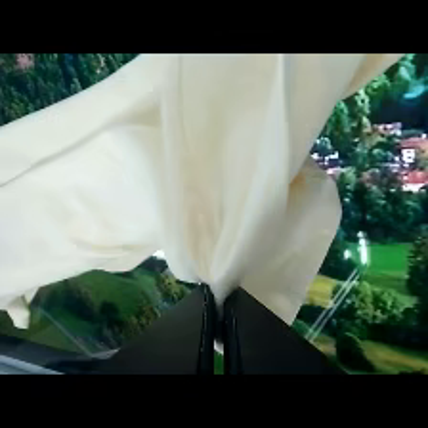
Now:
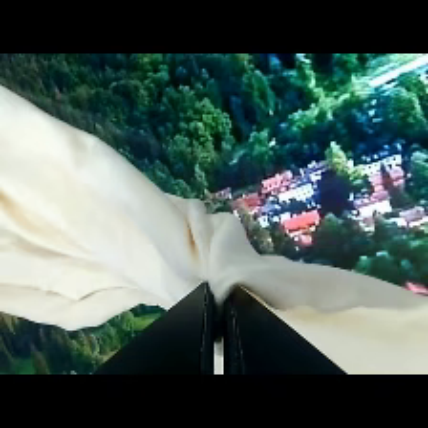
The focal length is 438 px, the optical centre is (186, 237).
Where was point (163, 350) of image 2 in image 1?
on the gripper
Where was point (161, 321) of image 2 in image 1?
on the gripper
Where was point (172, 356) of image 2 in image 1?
on the gripper
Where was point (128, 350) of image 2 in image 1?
on the gripper
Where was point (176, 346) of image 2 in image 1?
on the gripper
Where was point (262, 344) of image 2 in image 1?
on the gripper
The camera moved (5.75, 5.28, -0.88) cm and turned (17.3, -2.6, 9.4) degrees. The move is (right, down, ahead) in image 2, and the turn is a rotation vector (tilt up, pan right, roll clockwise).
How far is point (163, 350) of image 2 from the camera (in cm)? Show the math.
Same point in image 1: it moves with the camera, so can't triangulate
Estimated depth ~ 11.3 cm
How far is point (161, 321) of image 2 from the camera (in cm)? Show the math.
Same point in image 1: it moves with the camera, so can't triangulate
Estimated depth ~ 13.3 cm
